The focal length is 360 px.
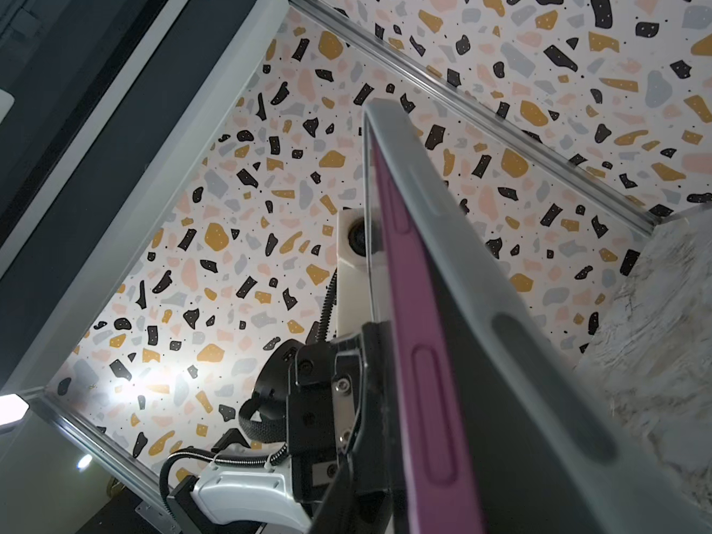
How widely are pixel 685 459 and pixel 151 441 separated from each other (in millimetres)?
965

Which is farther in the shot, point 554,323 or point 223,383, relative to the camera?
point 223,383

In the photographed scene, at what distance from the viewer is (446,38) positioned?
69.6cm

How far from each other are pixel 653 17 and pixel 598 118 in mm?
198

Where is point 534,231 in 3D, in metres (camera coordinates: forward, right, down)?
(0.770, 0.401, -0.074)

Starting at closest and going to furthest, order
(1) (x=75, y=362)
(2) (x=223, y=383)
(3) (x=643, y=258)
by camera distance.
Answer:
(3) (x=643, y=258) < (2) (x=223, y=383) < (1) (x=75, y=362)

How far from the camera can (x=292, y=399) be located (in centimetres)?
18.5

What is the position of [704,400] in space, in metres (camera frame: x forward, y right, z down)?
(0.364, 0.394, 0.141)

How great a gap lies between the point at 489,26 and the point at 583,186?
368 mm

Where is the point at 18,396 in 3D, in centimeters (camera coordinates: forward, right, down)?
(81.3, -67.1, 24.5)

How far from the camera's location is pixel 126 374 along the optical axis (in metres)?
0.90

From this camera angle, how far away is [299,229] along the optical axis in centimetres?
87.8

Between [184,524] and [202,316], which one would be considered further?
[202,316]

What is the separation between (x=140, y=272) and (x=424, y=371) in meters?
1.02

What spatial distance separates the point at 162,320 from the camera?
905mm

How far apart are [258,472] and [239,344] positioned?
0.53 meters

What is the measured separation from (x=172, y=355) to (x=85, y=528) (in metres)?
0.39

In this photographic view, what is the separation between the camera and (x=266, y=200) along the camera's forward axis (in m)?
0.90

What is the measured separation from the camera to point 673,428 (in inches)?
15.05

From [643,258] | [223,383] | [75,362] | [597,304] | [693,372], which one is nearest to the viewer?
[693,372]

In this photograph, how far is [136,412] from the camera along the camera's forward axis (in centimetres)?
87.6

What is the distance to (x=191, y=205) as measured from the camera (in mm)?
936

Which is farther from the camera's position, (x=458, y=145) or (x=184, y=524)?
(x=458, y=145)
